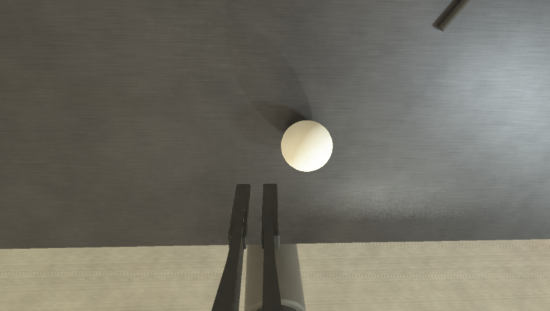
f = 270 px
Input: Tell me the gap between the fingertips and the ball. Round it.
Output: 2 inches
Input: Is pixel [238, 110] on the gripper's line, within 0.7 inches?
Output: no
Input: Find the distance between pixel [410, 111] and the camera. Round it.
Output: 9 inches
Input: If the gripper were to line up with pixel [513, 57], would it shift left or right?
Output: right
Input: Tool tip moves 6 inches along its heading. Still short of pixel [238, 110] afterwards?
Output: no
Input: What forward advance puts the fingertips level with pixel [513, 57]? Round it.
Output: 3 inches
